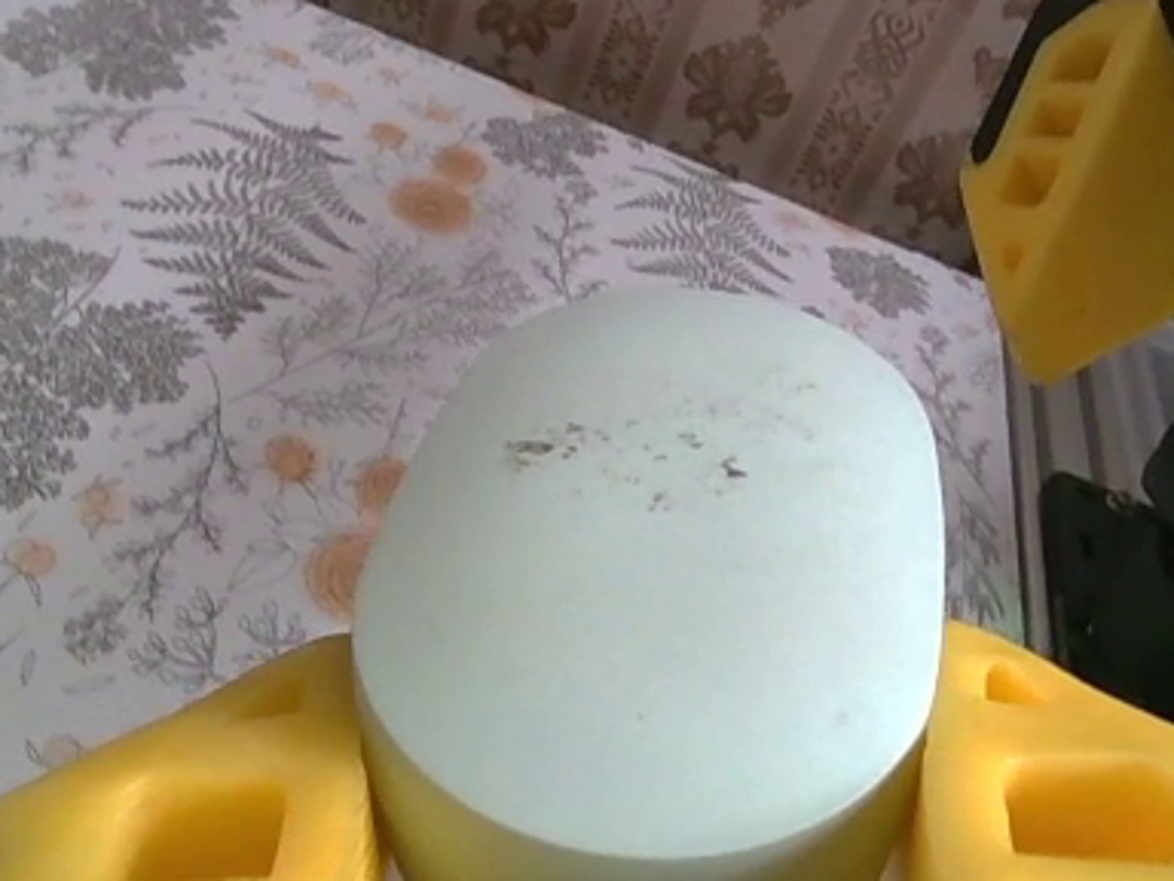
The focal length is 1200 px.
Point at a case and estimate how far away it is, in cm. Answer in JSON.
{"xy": [652, 607], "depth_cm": 7.5}
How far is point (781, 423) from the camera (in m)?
0.091
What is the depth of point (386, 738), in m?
0.070
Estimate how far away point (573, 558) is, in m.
0.078
